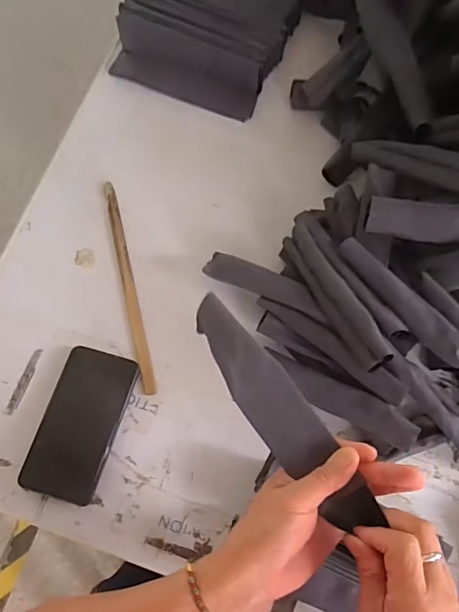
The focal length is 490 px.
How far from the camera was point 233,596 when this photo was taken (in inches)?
11.69

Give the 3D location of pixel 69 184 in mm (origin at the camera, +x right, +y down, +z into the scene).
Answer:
(-193, -128, 643)

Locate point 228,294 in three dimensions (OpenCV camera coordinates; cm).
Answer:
(-0.2, 0.0, 57.2)

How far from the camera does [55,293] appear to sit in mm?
584

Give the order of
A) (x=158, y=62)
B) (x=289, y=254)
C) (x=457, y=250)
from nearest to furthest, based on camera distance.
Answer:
(x=457, y=250), (x=289, y=254), (x=158, y=62)

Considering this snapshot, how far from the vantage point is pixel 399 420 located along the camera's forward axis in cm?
48.1

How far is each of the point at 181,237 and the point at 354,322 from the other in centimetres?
24.1

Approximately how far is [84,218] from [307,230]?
26.5cm

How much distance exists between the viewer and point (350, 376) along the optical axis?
50.5 centimetres

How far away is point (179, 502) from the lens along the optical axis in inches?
18.64

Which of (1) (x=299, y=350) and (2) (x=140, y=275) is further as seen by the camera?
(2) (x=140, y=275)

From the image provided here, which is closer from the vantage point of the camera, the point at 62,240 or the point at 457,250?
the point at 457,250

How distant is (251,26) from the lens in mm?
723

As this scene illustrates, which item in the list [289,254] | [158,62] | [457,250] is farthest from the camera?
[158,62]

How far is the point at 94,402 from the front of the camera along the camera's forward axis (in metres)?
0.508

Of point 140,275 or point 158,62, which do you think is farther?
point 158,62

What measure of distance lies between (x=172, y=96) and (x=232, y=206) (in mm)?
170

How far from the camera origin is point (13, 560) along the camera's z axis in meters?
1.103

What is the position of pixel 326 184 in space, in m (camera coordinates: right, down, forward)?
(0.118, -0.129, 0.663)

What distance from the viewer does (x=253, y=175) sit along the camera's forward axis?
67.2 centimetres

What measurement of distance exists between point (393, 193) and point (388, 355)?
0.199 m

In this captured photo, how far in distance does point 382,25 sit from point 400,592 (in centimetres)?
57.8

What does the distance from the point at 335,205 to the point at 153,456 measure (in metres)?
0.347
